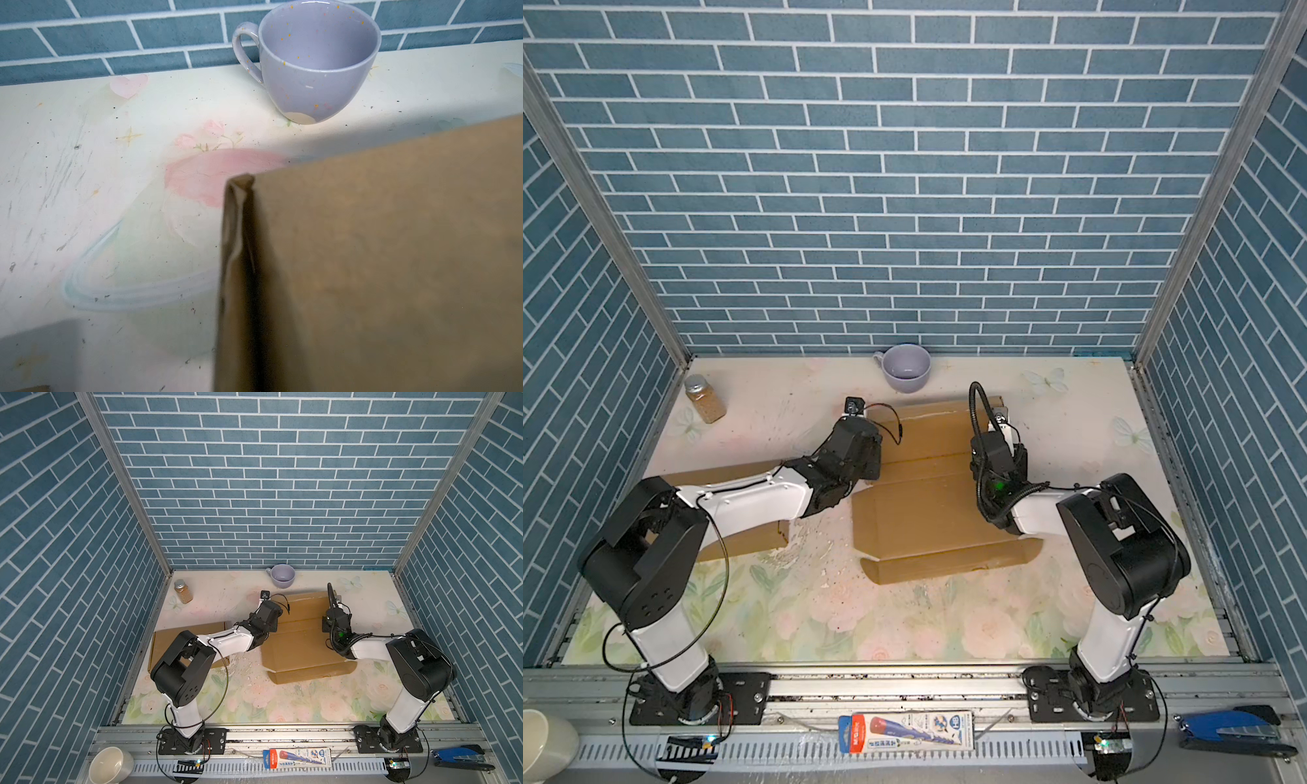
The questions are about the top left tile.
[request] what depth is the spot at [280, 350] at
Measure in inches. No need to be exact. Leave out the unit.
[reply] 4
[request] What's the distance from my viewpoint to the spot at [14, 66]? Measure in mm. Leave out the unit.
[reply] 351
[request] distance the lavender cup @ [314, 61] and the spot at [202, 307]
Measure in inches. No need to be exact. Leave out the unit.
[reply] 12
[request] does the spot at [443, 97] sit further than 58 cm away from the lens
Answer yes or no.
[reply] no
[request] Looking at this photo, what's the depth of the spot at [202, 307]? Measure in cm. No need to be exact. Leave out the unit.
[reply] 18
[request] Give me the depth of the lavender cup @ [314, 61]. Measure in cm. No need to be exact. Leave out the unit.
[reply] 29
